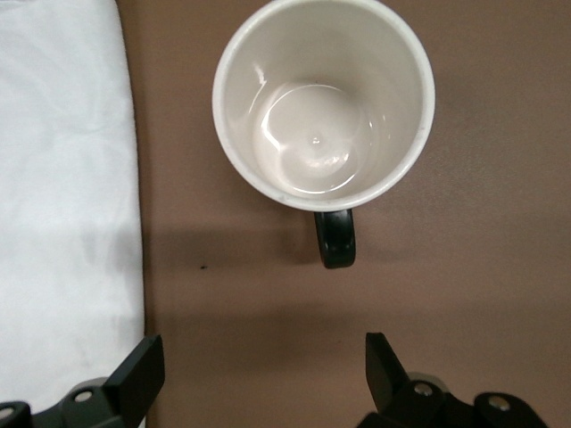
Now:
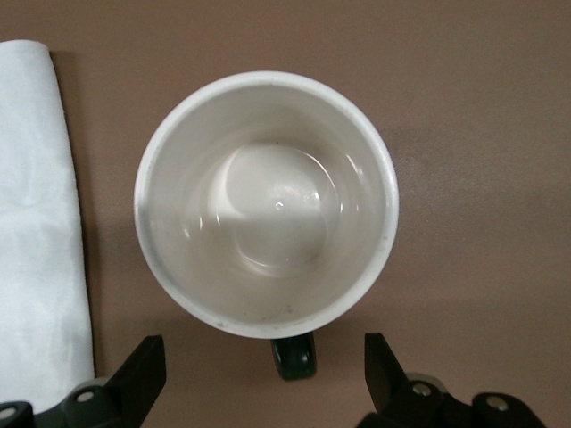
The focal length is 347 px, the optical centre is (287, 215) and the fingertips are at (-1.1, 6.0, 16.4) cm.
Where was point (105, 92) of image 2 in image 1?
[162, 35]
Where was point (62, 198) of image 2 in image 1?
[122, 125]
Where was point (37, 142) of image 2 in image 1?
[103, 74]
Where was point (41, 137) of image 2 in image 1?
[107, 70]
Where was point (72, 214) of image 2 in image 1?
[130, 140]
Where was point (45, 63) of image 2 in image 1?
[112, 5]
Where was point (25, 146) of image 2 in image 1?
[92, 78]
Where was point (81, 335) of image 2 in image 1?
[134, 249]
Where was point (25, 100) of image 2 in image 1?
[95, 35]
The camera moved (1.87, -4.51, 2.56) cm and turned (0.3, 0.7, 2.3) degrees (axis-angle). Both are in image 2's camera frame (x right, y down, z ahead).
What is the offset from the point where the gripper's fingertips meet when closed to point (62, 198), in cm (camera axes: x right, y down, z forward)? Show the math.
Match in image 1: (122, 125)
Lens distortion: small
With the camera's turn undone = (122, 125) rotated by (-0.3, -0.7, -2.3) degrees = (114, 133)
Parallax in y = 133 − 198 = -65 px
Pixels from centre = 133 − 215 = -82 px
Depth = (focal length × move down − pixels from centre × move ahead) ÷ parallax = (347 × (-4.51) − (-82) × 2.56) ÷ (-65) = (-1564.97 − (-209.92)) ÷ (-65) = -1355.05 ÷ (-65) = 20.8 cm
Right of the camera ≈ -13.7 cm
Down from the camera ≈ -1.0 cm
From the fingertips = (right, down, depth) − fingertips = (-13.7, -1.0, 20.8) − (-1.1, 6.0, 16.4) = (-12.6, -7.0, 4.4) cm
Between the fingers? no
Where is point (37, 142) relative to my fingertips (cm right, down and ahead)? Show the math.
Match in image 1: (103, 74)
Lens distortion: small
With the camera's turn undone = (103, 74) rotated by (-0.3, -0.7, -2.3) degrees = (92, 83)
Parallax in y = 83 − 142 = -59 px
Pixels from centre = 83 − 215 = -132 px
Depth = (focal length × move down − pixels from centre × move ahead) ÷ parallax = (347 × (-4.51) − (-132) × 2.56) ÷ (-59) = (-1564.97 − (-337.92)) ÷ (-59) = -1227.05 ÷ (-59) = 20.8 cm
Right of the camera ≈ -15.2 cm
Down from the camera ≈ -4.4 cm
From the fingertips = (right, down, depth) − fingertips = (-15.2, -4.4, 20.8) − (-1.1, 6.0, 16.4) = (-14.1, -10.4, 4.4) cm
Between the fingers? no
